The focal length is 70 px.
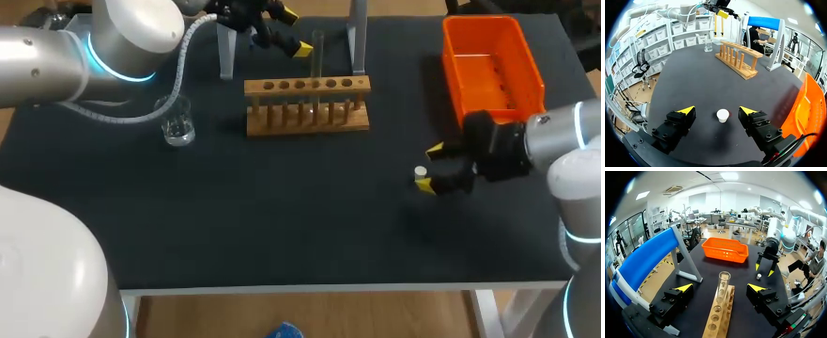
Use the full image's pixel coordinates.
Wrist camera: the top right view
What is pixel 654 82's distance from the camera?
1410 millimetres

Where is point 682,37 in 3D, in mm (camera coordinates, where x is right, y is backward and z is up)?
(-1048, -1717, 1277)

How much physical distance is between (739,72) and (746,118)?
0.199 m

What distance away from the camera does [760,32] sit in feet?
7.751

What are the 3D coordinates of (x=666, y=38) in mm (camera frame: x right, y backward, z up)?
(-1263, -1240, 1051)

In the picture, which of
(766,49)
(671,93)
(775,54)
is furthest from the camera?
(766,49)

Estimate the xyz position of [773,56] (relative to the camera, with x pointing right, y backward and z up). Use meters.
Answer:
(0.250, -0.246, 0.109)

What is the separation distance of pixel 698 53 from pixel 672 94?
0.345m

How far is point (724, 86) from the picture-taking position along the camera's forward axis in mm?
211

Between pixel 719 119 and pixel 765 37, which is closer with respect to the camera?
pixel 719 119

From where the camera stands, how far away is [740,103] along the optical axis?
16.5 cm

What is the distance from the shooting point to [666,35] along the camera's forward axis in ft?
4.019

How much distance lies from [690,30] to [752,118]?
201.4cm

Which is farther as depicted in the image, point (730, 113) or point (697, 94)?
point (697, 94)

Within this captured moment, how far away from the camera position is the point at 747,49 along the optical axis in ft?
0.741

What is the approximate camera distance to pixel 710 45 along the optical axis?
1.476 feet

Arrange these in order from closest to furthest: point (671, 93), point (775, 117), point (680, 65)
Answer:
point (775, 117) < point (671, 93) < point (680, 65)

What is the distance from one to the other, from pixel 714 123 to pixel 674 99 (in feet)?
0.413

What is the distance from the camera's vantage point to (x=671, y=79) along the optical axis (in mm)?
246

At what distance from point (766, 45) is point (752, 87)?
1.919 metres

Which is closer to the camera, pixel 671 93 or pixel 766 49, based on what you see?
pixel 671 93

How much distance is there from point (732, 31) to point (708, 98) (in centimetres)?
289.6

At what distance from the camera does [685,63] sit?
34.6 centimetres
